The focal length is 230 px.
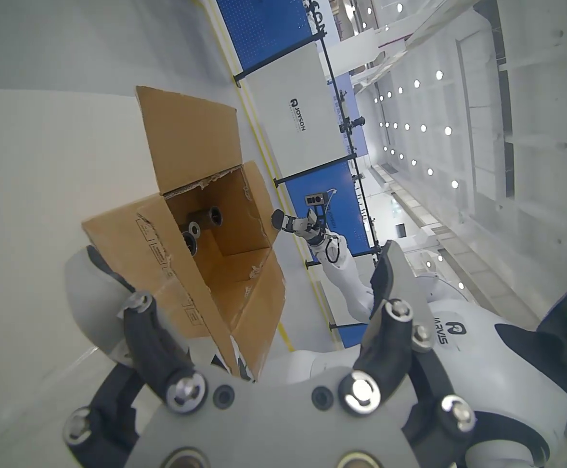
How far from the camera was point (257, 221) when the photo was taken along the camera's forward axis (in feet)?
1.92

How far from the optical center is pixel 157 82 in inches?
57.46

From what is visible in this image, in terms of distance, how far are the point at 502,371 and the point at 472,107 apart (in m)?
6.31

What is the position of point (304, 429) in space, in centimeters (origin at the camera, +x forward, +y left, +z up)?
(4.9, -0.5, -4.3)

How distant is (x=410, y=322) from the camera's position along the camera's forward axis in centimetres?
8.0

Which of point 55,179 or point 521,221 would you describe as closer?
point 55,179

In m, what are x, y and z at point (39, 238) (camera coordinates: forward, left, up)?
(0.262, 0.307, -0.005)

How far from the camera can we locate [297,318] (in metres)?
2.96

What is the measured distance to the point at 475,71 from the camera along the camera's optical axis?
4348 mm

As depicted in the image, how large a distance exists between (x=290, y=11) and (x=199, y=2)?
100.4cm

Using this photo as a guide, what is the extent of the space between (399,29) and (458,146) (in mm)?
2835

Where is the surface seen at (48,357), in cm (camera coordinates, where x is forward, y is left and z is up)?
(23.9, 27.5, -14.5)

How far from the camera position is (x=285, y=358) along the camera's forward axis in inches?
24.81

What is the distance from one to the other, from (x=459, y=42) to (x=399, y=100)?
2.32 meters

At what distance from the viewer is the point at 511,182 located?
175.41 inches

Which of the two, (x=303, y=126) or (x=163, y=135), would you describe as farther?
(x=303, y=126)

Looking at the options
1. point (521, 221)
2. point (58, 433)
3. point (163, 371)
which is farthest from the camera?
point (521, 221)

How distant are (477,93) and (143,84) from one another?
19.671 ft

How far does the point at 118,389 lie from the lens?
2.92 inches

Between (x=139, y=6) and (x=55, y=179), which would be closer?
(x=55, y=179)

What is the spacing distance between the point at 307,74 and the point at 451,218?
558.8 cm

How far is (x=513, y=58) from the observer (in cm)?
357.2

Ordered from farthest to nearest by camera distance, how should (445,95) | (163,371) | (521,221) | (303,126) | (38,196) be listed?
(445,95)
(521,221)
(303,126)
(38,196)
(163,371)
